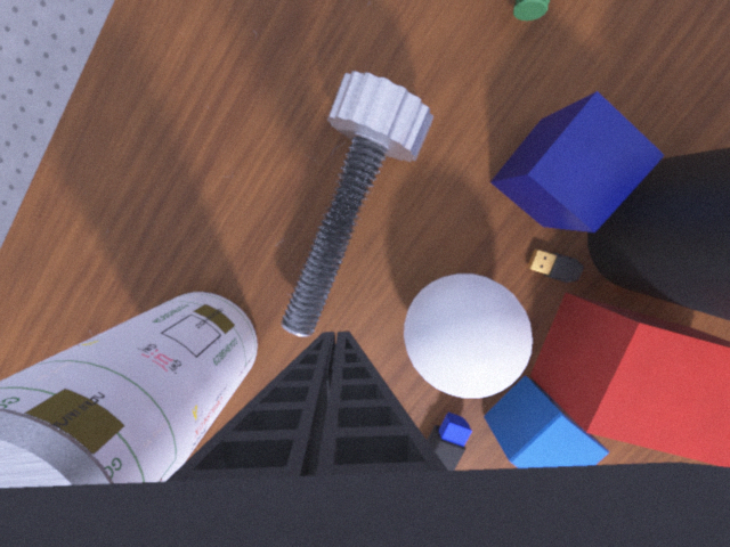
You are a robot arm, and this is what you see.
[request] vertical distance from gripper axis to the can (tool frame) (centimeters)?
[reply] down by 0.5 cm
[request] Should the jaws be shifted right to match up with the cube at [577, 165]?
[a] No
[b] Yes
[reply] [b] Yes
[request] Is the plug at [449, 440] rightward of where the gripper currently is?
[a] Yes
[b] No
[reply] [a] Yes
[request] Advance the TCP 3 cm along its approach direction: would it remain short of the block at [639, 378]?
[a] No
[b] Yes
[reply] [a] No
